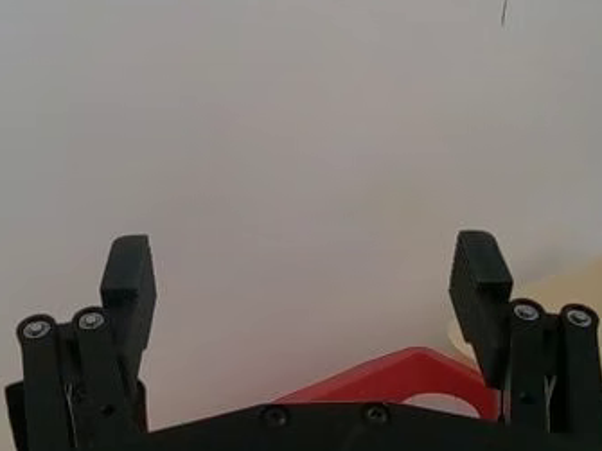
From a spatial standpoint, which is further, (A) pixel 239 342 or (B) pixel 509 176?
(B) pixel 509 176

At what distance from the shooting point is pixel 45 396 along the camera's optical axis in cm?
13.5

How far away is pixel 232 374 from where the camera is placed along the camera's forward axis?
54.2 centimetres

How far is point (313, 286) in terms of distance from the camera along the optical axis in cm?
57.4

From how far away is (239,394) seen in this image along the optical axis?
55.1cm

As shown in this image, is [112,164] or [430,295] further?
[430,295]

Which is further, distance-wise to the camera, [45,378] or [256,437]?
[45,378]

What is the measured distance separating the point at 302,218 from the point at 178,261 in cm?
10.9

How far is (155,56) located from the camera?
0.45m

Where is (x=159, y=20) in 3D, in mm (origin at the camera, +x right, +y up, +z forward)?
(-91, 131, 449)

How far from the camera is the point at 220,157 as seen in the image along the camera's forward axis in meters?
0.50

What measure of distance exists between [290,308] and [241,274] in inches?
2.27

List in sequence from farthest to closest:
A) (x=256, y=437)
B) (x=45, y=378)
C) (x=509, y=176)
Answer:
(x=509, y=176) → (x=45, y=378) → (x=256, y=437)

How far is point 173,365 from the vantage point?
50.9 centimetres

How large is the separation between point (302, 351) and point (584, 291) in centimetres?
29.0

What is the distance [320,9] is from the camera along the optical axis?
0.52 metres

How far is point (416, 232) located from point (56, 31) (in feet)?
1.16

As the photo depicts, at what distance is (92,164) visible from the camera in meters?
0.44

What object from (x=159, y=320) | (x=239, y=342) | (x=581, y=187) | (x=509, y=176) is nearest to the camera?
(x=159, y=320)

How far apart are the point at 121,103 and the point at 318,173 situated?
172 millimetres

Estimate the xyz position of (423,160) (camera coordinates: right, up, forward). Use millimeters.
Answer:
(107, 57, 622)

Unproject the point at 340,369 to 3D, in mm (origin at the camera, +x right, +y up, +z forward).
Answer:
(34, -122, 611)

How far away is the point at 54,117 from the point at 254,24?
0.15 m
